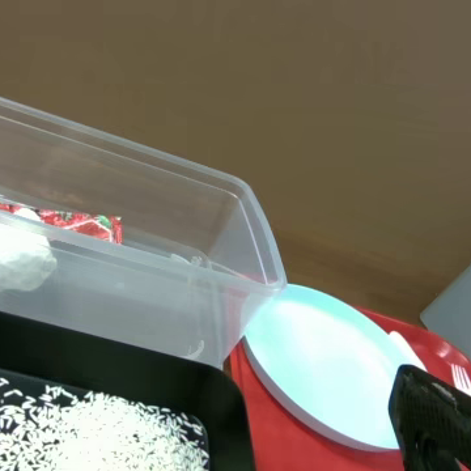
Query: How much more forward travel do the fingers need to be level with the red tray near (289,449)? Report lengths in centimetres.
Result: Roughly 13.3 centimetres
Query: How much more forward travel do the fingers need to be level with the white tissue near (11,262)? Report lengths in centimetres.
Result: Roughly 15.3 centimetres
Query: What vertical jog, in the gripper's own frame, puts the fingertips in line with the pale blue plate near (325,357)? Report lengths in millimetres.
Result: Down 203 millimetres
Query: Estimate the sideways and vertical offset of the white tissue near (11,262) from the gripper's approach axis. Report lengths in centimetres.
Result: Left 10.7 centimetres / down 5.5 centimetres
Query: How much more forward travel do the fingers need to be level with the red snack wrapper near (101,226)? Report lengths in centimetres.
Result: Roughly 30.9 centimetres
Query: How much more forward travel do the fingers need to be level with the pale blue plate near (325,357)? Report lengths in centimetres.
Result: Roughly 23.5 centimetres
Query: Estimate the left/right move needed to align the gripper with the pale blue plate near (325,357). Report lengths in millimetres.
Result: Right 128 millimetres
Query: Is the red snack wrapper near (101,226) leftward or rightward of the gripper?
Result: Left
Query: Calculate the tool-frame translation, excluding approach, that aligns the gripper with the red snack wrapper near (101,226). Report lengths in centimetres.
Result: Left 8.6 centimetres / down 10.3 centimetres
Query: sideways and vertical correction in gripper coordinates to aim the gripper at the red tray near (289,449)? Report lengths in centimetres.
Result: Right 7.3 centimetres / down 19.6 centimetres
